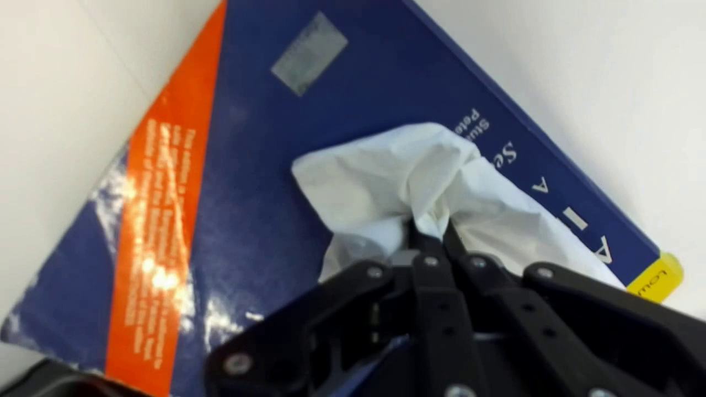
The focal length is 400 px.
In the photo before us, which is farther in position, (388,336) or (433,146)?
(433,146)

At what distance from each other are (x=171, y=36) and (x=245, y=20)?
51 millimetres

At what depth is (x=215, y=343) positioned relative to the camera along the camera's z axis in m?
0.164

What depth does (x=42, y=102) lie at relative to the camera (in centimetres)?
16.1

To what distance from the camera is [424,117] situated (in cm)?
15.1

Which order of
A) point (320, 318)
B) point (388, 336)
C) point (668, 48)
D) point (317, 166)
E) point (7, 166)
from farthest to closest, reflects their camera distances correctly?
point (668, 48)
point (7, 166)
point (317, 166)
point (388, 336)
point (320, 318)

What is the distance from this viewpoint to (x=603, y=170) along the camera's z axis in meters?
0.222

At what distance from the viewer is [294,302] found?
10.6cm

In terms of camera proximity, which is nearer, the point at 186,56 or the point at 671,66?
the point at 186,56

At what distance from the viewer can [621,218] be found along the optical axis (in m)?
0.184

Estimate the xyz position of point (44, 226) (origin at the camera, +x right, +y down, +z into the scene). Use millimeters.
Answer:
(-137, 12, 178)

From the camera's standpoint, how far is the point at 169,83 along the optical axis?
0.130 metres

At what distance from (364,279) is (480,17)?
0.444ft

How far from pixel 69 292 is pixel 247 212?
6.9 centimetres

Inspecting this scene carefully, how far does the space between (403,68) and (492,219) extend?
0.066m

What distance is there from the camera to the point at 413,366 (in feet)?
0.284

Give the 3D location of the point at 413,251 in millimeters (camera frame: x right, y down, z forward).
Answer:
(21, 19, 148)
